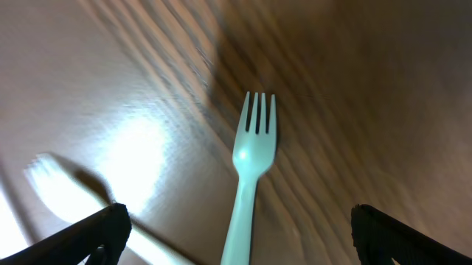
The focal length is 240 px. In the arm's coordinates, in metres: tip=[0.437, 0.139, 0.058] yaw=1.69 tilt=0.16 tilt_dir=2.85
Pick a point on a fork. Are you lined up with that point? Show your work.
Fork: at (254, 144)
Where the gripper would land: (230, 155)
Offset right in the picture ~ 0.014 m
Offset up in the picture ~ 0.008 m
Picture right, in the arm's axes = (cos(yaw), sin(yaw)) = (cos(1.69), sin(1.69)) = (-0.119, 0.993)
Picture up, in the arm's axes = (-sin(yaw), cos(yaw)) = (-0.993, -0.119)
Move = offset right * picture right + offset up * picture up = 0.014 * (-0.119, 0.993) + 0.008 * (-0.993, -0.119) = (-0.010, 0.013) m
New position = tip + move = (0.437, 0.139) + (-0.010, 0.013) = (0.427, 0.152) m
Length of the move = sqrt((-0.010)**2 + 0.013**2) = 0.016 m
Lined up (within 0.02 m)? 0.016 < 0.02, so yes
